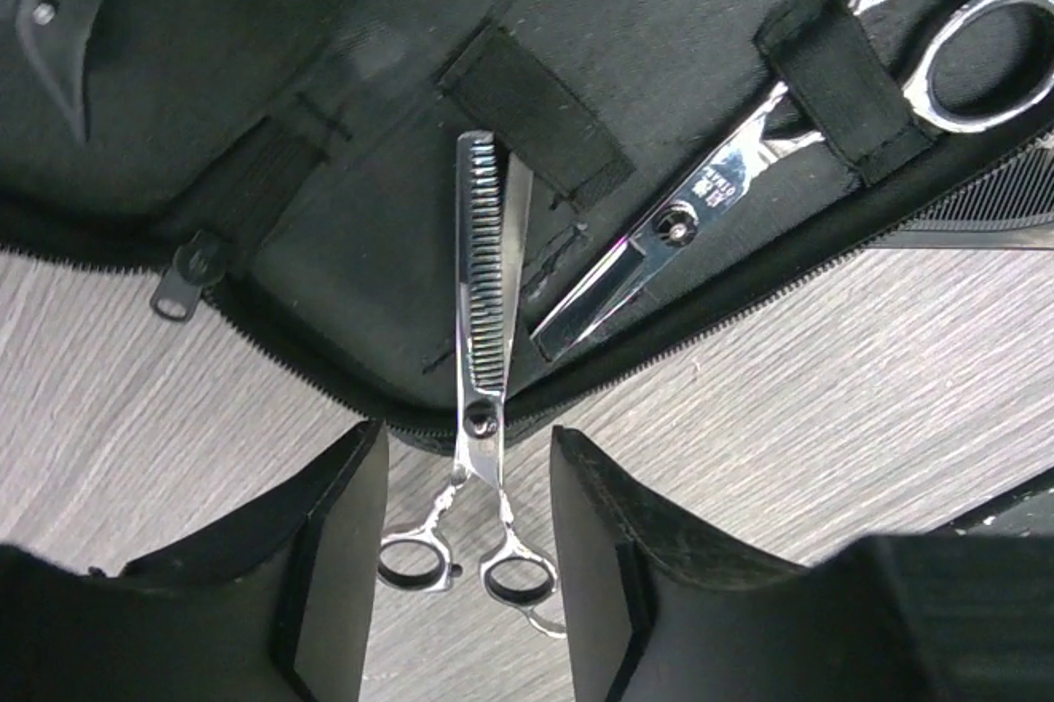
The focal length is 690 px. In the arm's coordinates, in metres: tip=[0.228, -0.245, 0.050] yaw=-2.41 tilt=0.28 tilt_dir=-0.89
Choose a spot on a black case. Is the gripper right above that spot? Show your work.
Black case: at (292, 82)
Going straight down, the gripper lands at: (463, 370)
Error right in the image ~ -0.032 m
Error up in the image ~ 0.068 m
Image right, in the arm's axes = (cos(yaw), sin(yaw)) = (cos(-2.41), sin(-2.41)) = (-0.744, -0.668)
Image up, in the arm's axes = (-sin(yaw), cos(yaw)) = (0.668, -0.744)
Move = error right * image right + error up * image up = -0.032 * (-0.744, -0.668) + 0.068 * (0.668, -0.744) = (0.069, -0.029) m
Goal = tip + move = (0.228, -0.245) + (0.069, -0.029) = (0.297, -0.274) m
Length of the move = sqrt(0.069**2 + (-0.029)**2) = 0.075 m
Lined up (within 0.02 m)? 0.075 >= 0.02, so no
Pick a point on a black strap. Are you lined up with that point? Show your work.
Black strap: at (814, 43)
Going straight down, the gripper lands at: (463, 370)
Error right in the image ~ 0.066 m
Error up in the image ~ 0.074 m
Image right, in the arm's axes = (cos(yaw), sin(yaw)) = (cos(-2.41), sin(-2.41)) = (-0.744, -0.668)
Image up, in the arm's axes = (-sin(yaw), cos(yaw)) = (0.668, -0.744)
Move = error right * image right + error up * image up = 0.066 * (-0.744, -0.668) + 0.074 * (0.668, -0.744) = (0.000, -0.099) m
Goal = tip + move = (0.228, -0.245) + (0.000, -0.099) = (0.228, -0.344) m
Length of the move = sqrt(0.000**2 + (-0.099)**2) = 0.099 m
Lined up (within 0.02 m)? 0.099 >= 0.02, so no
